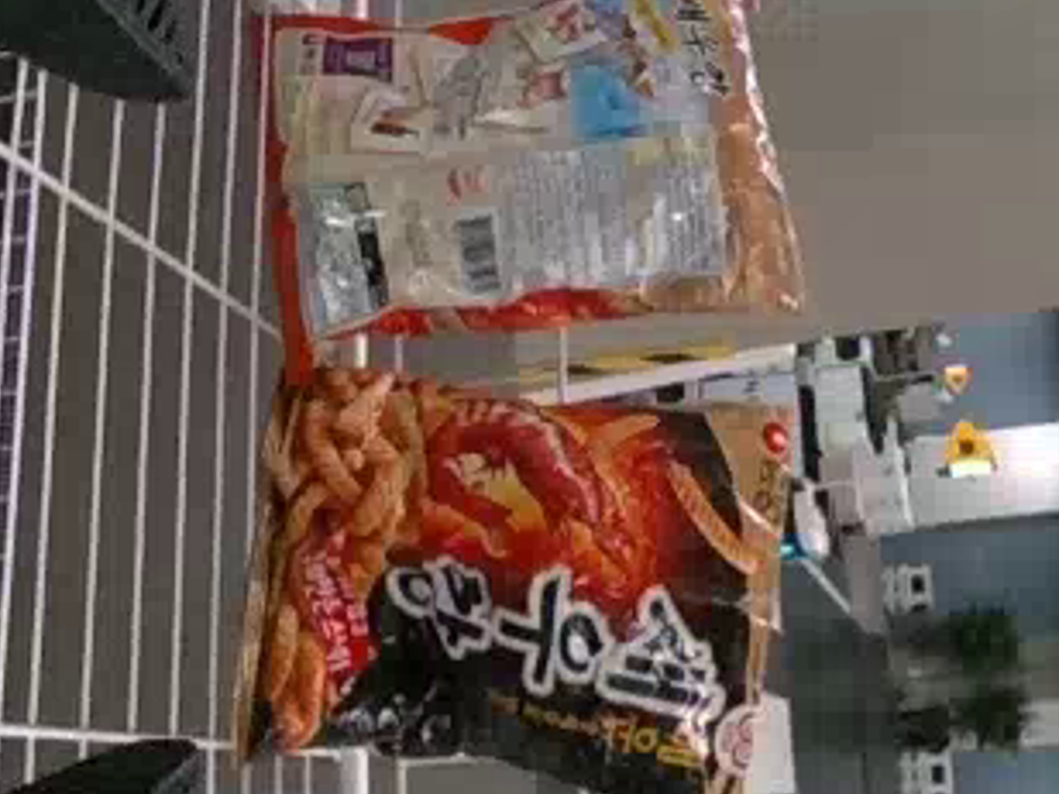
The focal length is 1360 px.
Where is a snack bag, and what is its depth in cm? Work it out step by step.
Position in the image: (534, 586)
Edges: (252, 570), (768, 628)
Size in pixels = sqrt((768 - 252)^2 + (628 - 570)^2) = 519 px
Physical size ≈ 19.0 cm
Distance from the camera = focal length * physical size / size in pixels = 1360 * 19.0 / 519 = 49.8 cm
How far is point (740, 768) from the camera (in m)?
0.50
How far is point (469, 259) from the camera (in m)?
0.54
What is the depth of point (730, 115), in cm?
55.4
